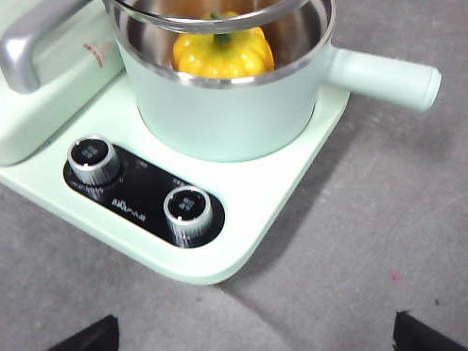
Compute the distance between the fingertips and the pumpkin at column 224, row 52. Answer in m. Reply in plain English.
My estimate: 0.26 m.
